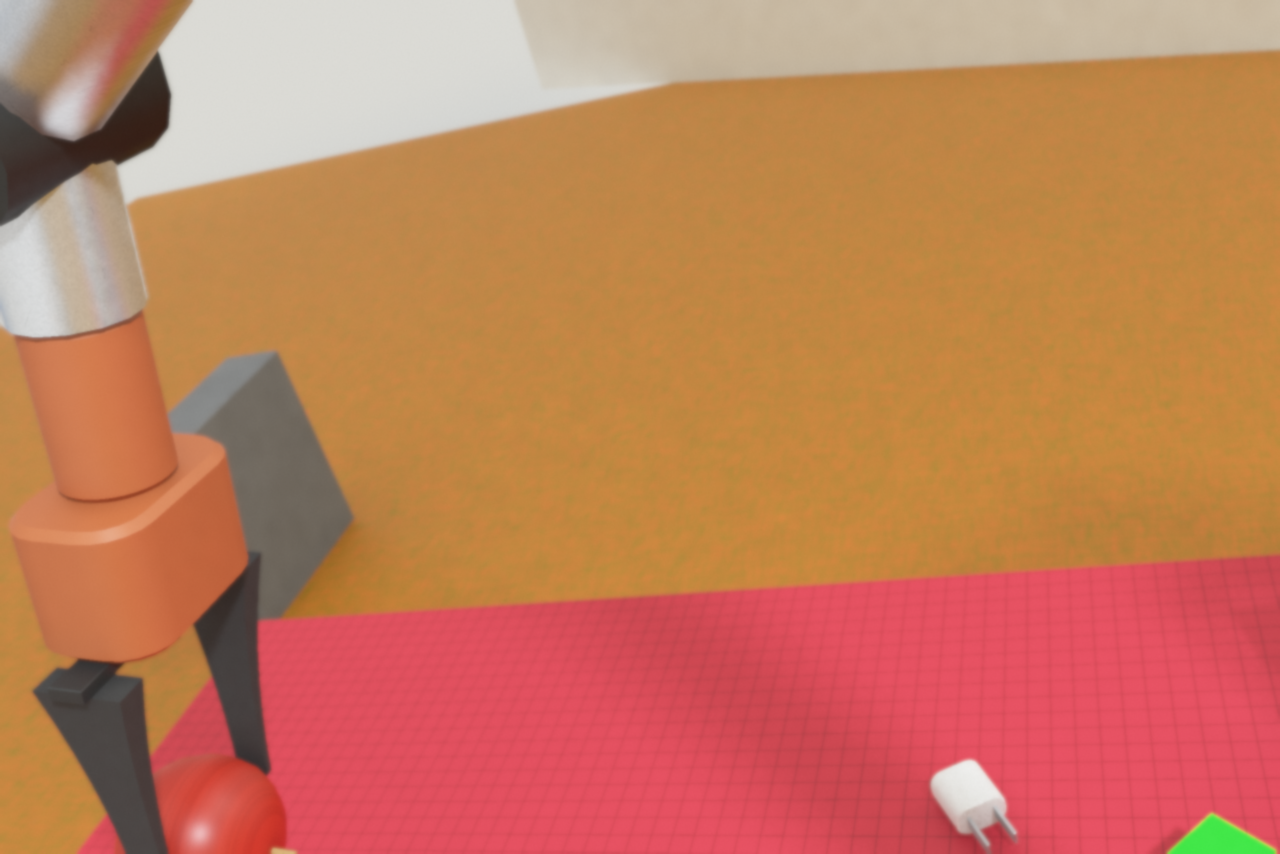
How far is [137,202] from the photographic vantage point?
228.45 inches

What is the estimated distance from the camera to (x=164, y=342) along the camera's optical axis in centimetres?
392.1

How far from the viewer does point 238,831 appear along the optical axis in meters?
0.508

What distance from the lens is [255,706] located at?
540mm

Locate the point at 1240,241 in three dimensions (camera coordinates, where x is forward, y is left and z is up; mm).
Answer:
(2554, -1202, 371)

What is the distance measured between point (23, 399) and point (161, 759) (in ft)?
11.259

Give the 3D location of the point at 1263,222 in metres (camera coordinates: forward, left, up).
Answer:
(2.597, -1.269, 0.416)

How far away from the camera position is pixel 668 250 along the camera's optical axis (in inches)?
133.86

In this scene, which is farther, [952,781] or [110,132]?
[952,781]

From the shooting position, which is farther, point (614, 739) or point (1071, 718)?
point (614, 739)

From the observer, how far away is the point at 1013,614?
0.678 m

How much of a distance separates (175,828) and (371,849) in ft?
0.576

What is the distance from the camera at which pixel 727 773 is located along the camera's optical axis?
0.636 metres

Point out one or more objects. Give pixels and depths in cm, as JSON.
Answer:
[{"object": "plug", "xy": [971, 800], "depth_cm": 55.8}]

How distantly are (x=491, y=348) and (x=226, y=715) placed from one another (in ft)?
8.646

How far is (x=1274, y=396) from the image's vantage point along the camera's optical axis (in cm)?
206.7

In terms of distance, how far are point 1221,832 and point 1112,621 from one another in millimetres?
168

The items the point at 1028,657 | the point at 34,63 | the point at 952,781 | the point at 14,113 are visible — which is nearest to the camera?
the point at 34,63
